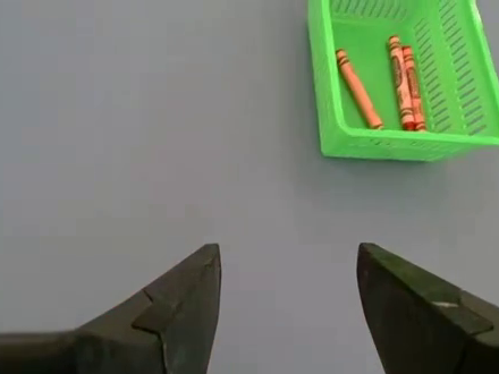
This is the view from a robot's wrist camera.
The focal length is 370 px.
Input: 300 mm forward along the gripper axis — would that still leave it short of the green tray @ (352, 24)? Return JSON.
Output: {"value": false}
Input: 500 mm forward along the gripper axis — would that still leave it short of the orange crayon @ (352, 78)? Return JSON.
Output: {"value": false}
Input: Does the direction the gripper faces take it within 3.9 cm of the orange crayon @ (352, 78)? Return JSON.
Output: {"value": false}
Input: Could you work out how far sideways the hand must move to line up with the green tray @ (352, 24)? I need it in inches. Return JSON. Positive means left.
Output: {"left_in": -2.6}
